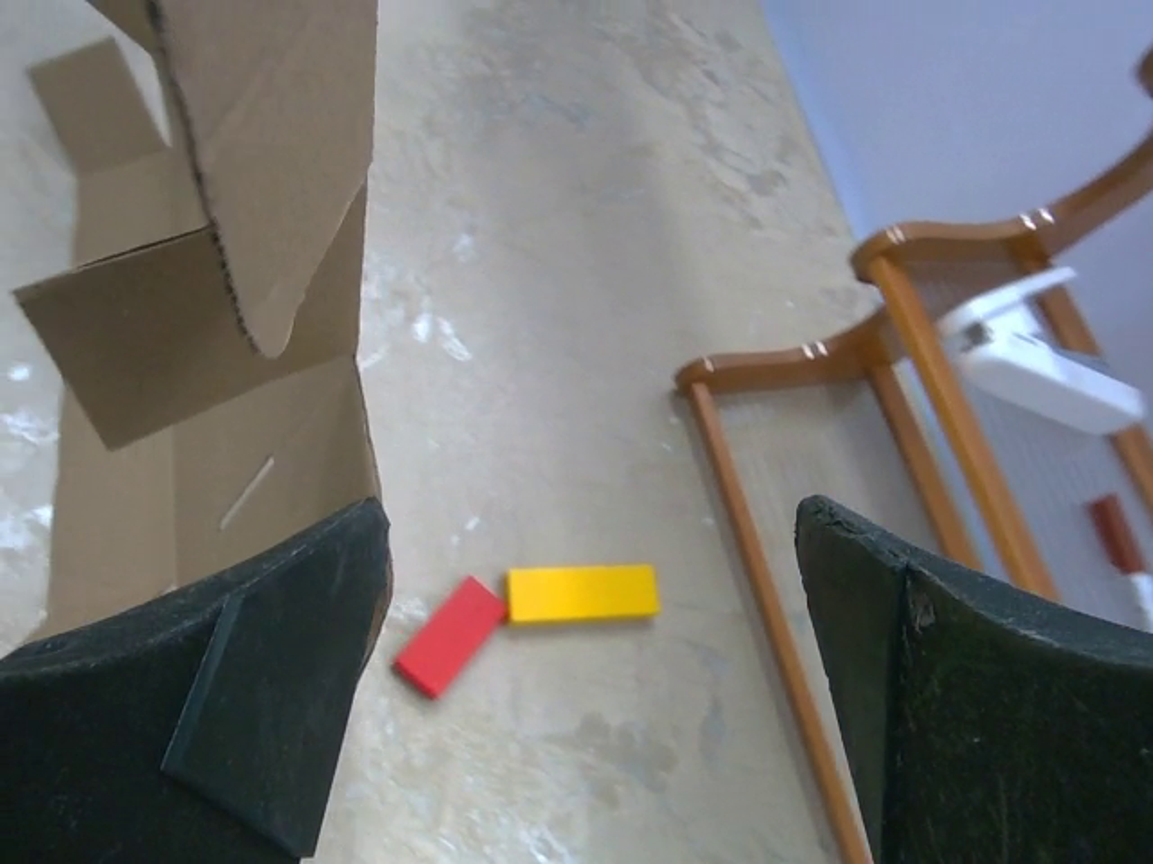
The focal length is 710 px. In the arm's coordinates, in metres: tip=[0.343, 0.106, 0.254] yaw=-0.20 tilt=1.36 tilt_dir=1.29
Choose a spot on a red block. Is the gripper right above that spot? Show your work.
Red block: pixel (458, 629)
Where the gripper would land: (421, 667)
Offset right in the picture ≈ 0.016 m
Offset up in the picture ≈ 0.020 m
Picture right, in the arm's axes = (cos(yaw), sin(yaw)) = (cos(-0.20), sin(-0.20)) = (0.980, -0.199)
Picture up, in the arm's axes = (-sin(yaw), cos(yaw)) = (0.199, 0.980)
Move = offset right × picture right + offset up × picture up = 0.016 × (0.980, -0.199) + 0.020 × (0.199, 0.980) = (0.020, 0.016) m
Goal = tip + move = (0.343, 0.106) + (0.020, 0.016) = (0.363, 0.122) m
Length of the move = √(0.020² + 0.016²) = 0.026 m
Lined up (within 0.02 m)? 0.026 ≥ 0.02, so no
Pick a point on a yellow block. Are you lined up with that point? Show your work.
Yellow block: pixel (546, 594)
Where the gripper would land: (421, 667)
Offset right in the picture ≈ 0.062 m
Offset up in the picture ≈ 0.040 m
Picture right, in the arm's axes = (cos(yaw), sin(yaw)) = (cos(-0.20), sin(-0.20)) = (0.980, -0.199)
Picture up, in the arm's axes = (-sin(yaw), cos(yaw)) = (0.199, 0.980)
Move = offset right × picture right + offset up × picture up = 0.062 × (0.980, -0.199) + 0.040 × (0.199, 0.980) = (0.069, 0.027) m
Goal = tip + move = (0.343, 0.106) + (0.069, 0.027) = (0.412, 0.133) m
Length of the move = √(0.069² + 0.027²) = 0.074 m
Lined up (within 0.02 m)? 0.074 ≥ 0.02, so no
